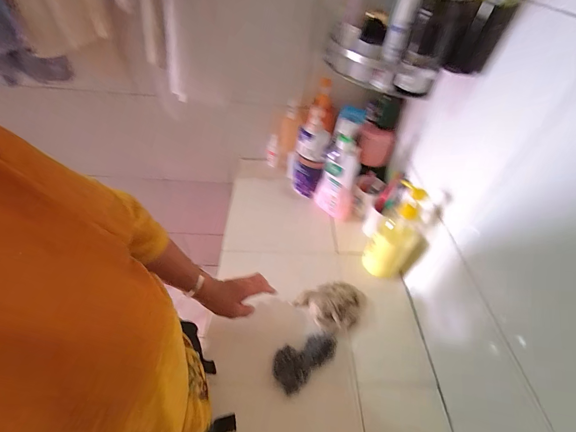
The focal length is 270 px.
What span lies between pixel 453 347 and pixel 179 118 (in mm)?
791

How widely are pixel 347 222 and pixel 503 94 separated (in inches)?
18.20

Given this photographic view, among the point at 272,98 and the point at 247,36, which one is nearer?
the point at 247,36

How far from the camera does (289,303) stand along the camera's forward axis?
605 millimetres

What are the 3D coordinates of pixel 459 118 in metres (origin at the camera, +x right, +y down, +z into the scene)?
(0.322, -0.183, 0.508)

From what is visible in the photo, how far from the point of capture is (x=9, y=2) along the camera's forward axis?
1.717 ft

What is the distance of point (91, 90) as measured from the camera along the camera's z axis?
662 millimetres

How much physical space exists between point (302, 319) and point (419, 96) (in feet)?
1.750

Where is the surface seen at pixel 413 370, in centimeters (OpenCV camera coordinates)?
(24.9, 30.6, 53.8)

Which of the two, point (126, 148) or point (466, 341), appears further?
point (126, 148)

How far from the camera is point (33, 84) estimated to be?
0.645 m

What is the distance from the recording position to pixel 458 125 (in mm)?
523

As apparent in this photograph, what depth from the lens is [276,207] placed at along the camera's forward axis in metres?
0.873

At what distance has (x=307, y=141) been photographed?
71.7 cm

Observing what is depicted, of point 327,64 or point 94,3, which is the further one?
point 327,64

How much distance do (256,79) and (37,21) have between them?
1.557 ft

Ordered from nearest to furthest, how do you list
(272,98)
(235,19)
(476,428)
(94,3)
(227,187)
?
(476,428), (94,3), (235,19), (272,98), (227,187)

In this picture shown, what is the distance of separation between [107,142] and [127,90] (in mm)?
187

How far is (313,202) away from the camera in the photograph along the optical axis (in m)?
0.836

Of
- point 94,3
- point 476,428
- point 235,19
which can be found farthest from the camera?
point 235,19

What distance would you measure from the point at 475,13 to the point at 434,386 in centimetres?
61.5

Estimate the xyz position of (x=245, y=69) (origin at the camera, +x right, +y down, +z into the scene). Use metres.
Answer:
(-0.120, -0.408, 0.758)

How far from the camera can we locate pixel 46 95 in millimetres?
672
